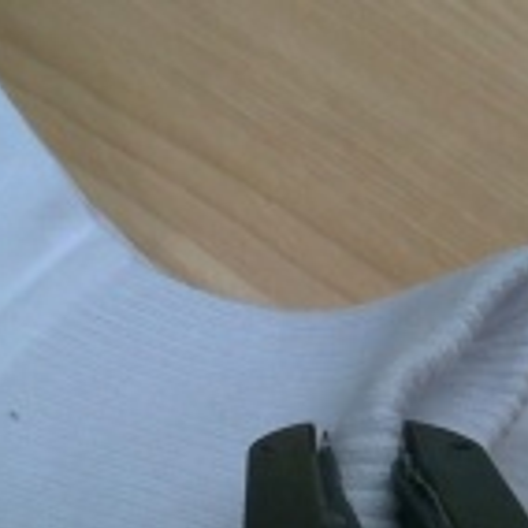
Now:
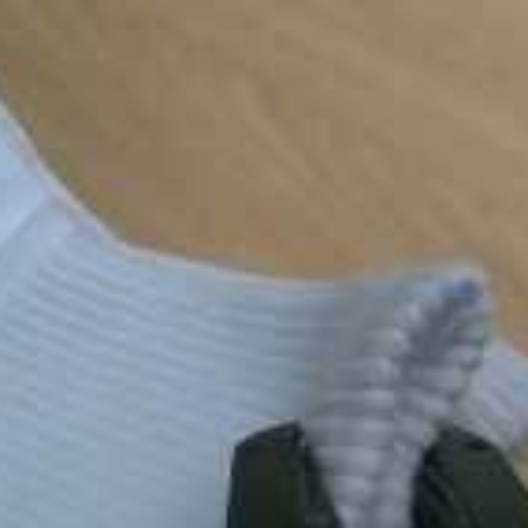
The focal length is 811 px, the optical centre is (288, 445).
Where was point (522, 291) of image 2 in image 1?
out of view
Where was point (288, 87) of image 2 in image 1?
out of view
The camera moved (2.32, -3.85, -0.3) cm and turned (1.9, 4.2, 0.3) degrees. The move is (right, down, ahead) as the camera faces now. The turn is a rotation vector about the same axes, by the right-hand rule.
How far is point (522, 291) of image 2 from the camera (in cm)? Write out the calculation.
Same point in image 1: out of view, so can't triangulate
Depth by eye ≈ 20.8 cm
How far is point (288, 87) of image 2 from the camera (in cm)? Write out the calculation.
Same point in image 1: out of view, so can't triangulate
Depth by eye ≈ 25.3 cm
